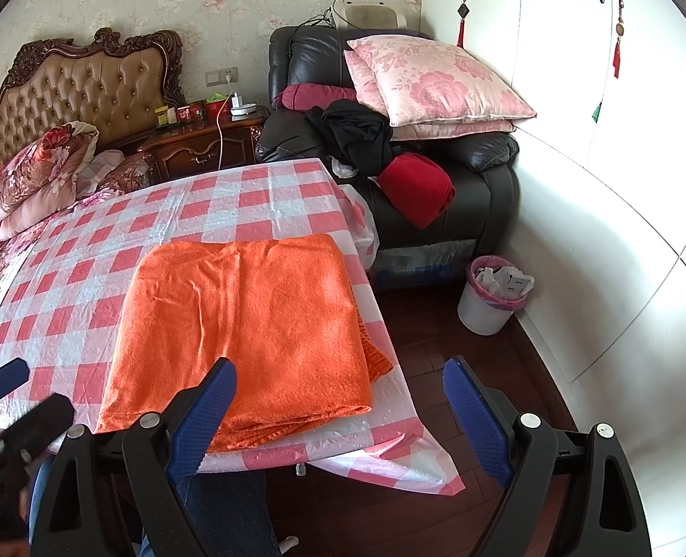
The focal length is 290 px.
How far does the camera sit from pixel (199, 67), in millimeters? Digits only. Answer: 1035
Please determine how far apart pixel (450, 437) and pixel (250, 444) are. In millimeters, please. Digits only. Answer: 739
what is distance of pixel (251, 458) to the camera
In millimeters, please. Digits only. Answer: 196
